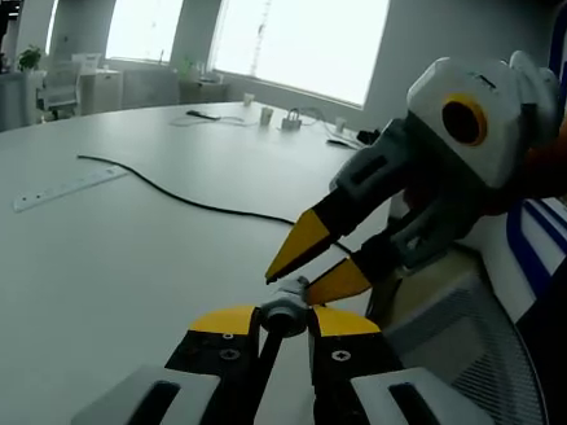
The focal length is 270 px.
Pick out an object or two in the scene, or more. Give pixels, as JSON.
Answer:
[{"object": "white cable gland", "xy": [281, 316]}]

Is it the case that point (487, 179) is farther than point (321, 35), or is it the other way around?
point (321, 35)

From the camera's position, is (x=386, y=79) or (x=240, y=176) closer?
(x=240, y=176)

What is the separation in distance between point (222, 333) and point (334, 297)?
7.5 cm

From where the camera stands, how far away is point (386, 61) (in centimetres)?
204.4

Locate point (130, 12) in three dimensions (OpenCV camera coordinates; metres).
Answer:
(-2.570, -3.214, 3.077)

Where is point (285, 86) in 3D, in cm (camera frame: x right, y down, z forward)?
(2.0, -126.4, 254.5)

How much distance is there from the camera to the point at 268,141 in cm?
110.2

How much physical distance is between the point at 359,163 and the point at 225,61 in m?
3.17

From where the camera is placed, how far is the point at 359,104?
2332 millimetres

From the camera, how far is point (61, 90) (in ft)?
7.41

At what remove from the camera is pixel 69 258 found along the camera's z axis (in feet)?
1.02

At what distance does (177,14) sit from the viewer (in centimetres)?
277.2

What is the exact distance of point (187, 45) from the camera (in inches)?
111.30

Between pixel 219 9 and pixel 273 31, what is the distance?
32.12 inches

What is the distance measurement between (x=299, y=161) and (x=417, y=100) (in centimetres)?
83.7

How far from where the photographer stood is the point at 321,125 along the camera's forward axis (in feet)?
5.94

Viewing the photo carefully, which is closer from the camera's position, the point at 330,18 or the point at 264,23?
the point at 330,18
